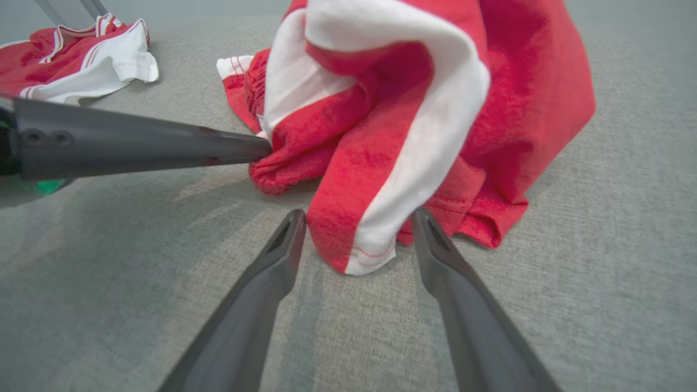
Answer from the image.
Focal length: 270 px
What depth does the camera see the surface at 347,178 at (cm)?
10 cm
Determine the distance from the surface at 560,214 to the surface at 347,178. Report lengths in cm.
10 cm
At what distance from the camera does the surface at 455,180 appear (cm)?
11 cm
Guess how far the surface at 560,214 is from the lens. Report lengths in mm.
119 mm
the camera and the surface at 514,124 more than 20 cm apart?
no
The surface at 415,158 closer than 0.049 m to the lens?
no
